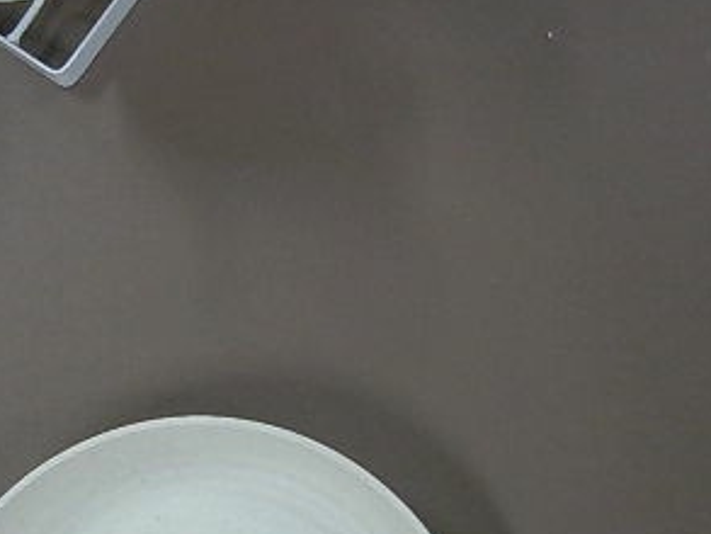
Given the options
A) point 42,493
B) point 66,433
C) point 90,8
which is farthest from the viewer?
point 90,8

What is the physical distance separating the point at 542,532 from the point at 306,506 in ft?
0.276

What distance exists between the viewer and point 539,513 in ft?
1.326

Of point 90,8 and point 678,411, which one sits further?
point 90,8

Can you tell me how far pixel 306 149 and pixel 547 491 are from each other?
156 mm

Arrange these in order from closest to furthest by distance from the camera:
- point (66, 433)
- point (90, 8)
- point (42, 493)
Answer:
point (42, 493), point (66, 433), point (90, 8)

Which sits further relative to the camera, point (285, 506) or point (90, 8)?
point (90, 8)

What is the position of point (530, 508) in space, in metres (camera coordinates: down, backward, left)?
(0.086, -0.404, -0.062)

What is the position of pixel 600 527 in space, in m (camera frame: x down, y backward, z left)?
(0.093, -0.402, -0.087)

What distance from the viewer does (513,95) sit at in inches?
17.20

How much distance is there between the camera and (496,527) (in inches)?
15.89

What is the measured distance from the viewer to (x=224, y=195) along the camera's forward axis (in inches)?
17.05

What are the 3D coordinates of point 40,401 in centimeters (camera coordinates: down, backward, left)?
(5.1, -41.9, 11.9)

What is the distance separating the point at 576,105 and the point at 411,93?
62 millimetres

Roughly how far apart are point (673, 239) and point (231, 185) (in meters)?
0.166

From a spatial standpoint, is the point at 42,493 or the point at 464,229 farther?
the point at 464,229

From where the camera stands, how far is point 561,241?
42.4 centimetres

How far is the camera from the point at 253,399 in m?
0.417

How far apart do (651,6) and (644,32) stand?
1.1 cm

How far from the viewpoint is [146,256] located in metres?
0.429

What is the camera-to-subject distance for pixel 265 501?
1.325 ft

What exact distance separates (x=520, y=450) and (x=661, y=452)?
4.9cm

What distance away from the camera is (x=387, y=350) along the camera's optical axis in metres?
0.418
